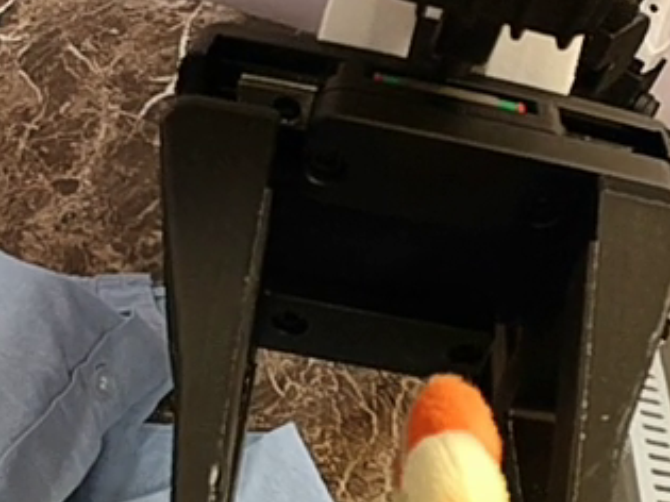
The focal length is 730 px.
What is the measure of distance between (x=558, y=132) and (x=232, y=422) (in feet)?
0.260

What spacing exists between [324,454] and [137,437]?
3.52 inches

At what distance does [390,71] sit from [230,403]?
0.072 metres

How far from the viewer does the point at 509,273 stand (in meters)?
0.148

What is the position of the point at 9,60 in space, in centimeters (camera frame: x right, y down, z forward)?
(-24.2, -13.7, 49.1)

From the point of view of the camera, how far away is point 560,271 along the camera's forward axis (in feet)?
0.435

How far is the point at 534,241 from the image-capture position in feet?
0.452

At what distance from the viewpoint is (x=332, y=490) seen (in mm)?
328

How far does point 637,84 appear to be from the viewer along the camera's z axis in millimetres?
418

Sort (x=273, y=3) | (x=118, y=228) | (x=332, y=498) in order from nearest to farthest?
(x=332, y=498) → (x=118, y=228) → (x=273, y=3)

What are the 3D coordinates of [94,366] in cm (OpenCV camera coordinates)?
(-8.4, 4.0, 24.2)

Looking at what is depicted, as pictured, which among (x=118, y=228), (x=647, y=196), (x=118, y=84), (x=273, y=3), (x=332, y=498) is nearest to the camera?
(x=647, y=196)

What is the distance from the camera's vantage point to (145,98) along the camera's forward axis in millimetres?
504

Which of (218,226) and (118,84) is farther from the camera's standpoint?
(118,84)

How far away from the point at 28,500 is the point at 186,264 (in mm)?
135

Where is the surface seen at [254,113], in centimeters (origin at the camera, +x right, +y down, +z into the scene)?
(-1.4, -2.3, 11.9)

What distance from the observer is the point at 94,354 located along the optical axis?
24.6 cm

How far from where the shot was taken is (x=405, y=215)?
13.7 cm

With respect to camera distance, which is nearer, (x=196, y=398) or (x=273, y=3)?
(x=196, y=398)

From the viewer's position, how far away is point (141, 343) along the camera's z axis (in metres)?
0.275

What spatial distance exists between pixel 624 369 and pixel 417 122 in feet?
0.179

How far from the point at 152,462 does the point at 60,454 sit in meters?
0.097

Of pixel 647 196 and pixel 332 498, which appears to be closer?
pixel 647 196
